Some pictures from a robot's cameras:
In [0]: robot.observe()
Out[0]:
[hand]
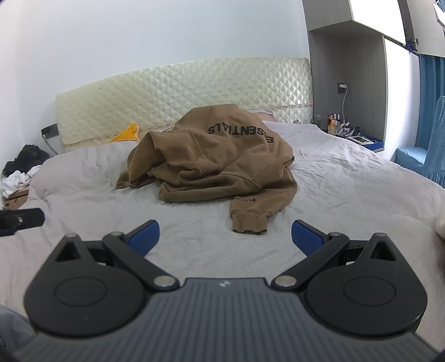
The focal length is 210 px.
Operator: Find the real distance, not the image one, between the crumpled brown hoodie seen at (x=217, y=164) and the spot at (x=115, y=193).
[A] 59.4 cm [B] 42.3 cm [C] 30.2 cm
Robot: [B] 42.3 cm
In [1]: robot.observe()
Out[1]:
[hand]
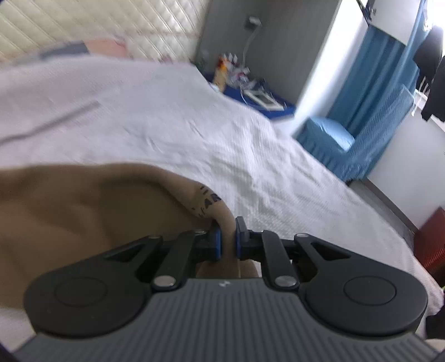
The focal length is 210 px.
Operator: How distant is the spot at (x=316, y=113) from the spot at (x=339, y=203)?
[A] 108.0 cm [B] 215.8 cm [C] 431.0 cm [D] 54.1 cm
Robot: [A] 108.0 cm
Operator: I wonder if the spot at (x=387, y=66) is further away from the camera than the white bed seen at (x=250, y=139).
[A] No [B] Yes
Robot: [B] Yes
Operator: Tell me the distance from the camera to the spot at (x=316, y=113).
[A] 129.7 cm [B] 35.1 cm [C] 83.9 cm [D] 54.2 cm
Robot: [A] 129.7 cm
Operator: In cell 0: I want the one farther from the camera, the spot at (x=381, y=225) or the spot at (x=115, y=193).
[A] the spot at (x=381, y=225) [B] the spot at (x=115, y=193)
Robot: [B] the spot at (x=115, y=193)
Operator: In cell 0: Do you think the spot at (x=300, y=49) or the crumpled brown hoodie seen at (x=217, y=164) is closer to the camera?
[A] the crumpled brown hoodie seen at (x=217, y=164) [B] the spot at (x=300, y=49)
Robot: [A] the crumpled brown hoodie seen at (x=217, y=164)
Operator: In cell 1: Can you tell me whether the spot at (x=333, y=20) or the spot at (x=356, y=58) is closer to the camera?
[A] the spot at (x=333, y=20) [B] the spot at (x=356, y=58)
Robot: [A] the spot at (x=333, y=20)
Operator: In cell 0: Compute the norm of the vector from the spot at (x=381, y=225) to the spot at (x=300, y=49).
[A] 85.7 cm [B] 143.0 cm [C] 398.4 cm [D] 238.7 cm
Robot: [B] 143.0 cm
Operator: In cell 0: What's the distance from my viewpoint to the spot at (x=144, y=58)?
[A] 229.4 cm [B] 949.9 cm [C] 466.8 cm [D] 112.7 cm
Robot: [D] 112.7 cm
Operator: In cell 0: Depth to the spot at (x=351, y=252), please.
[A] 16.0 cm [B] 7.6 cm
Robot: [B] 7.6 cm
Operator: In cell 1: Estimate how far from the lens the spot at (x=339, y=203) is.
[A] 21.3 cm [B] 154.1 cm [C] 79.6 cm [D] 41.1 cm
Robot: [D] 41.1 cm
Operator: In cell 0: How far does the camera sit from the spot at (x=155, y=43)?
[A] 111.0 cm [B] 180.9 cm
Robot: [A] 111.0 cm
